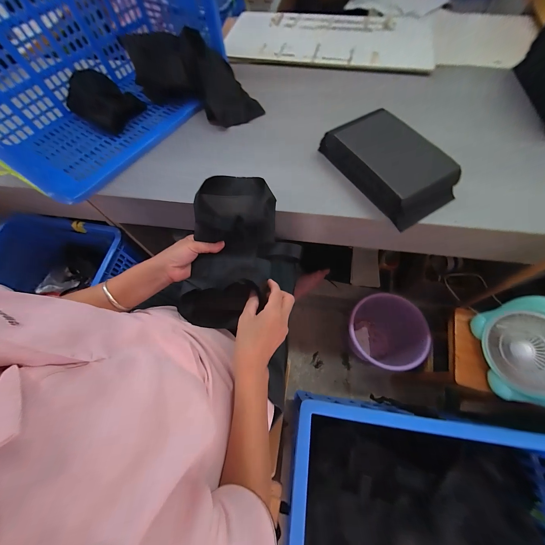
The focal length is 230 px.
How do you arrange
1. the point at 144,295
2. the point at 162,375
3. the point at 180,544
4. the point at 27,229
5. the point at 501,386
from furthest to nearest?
the point at 27,229, the point at 501,386, the point at 144,295, the point at 162,375, the point at 180,544

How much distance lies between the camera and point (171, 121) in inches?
25.03

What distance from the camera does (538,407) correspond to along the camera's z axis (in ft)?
2.507

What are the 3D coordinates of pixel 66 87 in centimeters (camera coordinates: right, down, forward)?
(-56.5, -51.0, 63.5)

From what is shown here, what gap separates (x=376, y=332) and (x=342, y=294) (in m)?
0.266

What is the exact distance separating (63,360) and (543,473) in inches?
38.69

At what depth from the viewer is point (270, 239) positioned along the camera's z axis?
1.445 ft

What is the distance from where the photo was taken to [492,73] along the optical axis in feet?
2.178

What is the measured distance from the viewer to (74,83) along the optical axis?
633 mm

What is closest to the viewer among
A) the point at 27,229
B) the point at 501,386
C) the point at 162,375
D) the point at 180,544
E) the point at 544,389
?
the point at 180,544

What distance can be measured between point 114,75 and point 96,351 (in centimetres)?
89.3

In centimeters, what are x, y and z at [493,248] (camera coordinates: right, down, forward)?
(49.7, -5.3, 52.0)

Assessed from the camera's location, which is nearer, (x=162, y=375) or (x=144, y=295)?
(x=162, y=375)

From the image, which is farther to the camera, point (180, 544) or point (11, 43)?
point (11, 43)

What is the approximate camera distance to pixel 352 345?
3.454 ft

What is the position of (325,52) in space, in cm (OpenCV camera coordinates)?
(17.2, -71.6, 75.2)

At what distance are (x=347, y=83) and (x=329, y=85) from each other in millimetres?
56

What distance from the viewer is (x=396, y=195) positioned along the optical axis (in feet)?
1.448

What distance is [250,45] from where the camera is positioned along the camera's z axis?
84.2cm

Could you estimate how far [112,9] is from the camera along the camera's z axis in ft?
2.071

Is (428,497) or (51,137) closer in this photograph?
(428,497)

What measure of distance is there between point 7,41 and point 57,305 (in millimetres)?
717

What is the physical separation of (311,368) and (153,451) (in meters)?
0.960
